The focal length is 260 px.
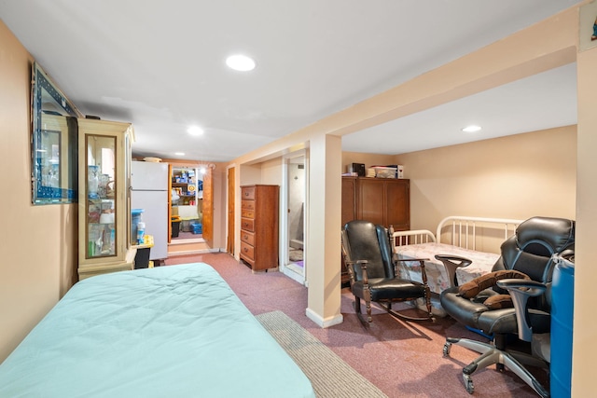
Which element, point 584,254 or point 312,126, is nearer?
point 584,254

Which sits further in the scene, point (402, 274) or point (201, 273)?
point (402, 274)

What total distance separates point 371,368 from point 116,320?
1.91m

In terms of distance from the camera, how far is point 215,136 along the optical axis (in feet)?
12.1

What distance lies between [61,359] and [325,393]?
1585mm

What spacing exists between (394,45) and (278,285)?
3.65 metres

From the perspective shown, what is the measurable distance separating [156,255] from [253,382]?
16.1ft

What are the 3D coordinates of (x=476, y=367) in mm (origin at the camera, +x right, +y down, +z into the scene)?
(1334, 1267, 1947)

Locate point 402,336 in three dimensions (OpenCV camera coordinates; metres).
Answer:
(1.07, 1.41, 2.66)

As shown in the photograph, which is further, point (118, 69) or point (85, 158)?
point (85, 158)

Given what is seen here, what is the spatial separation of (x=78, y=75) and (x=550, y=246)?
3.92m

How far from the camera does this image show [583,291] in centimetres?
108

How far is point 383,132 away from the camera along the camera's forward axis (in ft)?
11.1

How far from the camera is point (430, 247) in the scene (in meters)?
3.96

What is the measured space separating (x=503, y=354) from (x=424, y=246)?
2.10m

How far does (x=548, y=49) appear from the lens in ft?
3.95

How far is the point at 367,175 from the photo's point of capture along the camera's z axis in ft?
15.2

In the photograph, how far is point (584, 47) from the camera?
1.08 metres

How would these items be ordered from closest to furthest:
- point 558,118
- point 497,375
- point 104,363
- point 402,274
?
point 104,363
point 497,375
point 558,118
point 402,274

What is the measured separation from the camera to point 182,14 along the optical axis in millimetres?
1198

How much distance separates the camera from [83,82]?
1.94m

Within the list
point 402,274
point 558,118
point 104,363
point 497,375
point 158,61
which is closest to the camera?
point 104,363

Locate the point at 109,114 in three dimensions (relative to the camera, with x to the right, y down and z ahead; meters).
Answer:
(-1.95, -0.87, 2.67)
